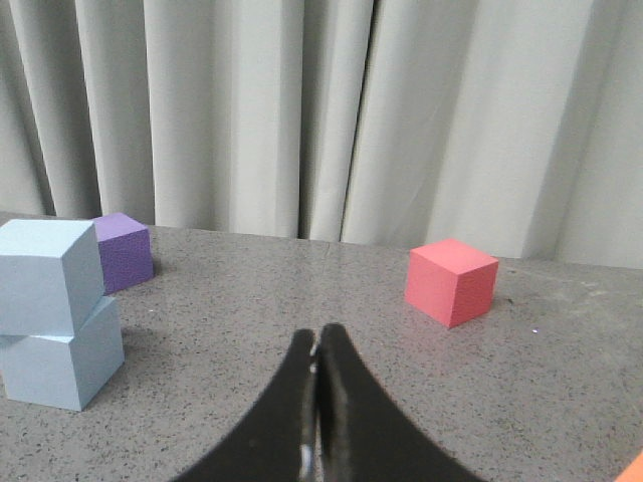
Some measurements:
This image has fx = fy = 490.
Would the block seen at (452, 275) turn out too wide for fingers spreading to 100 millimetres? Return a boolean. False
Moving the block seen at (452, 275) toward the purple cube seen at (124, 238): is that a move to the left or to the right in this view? Left
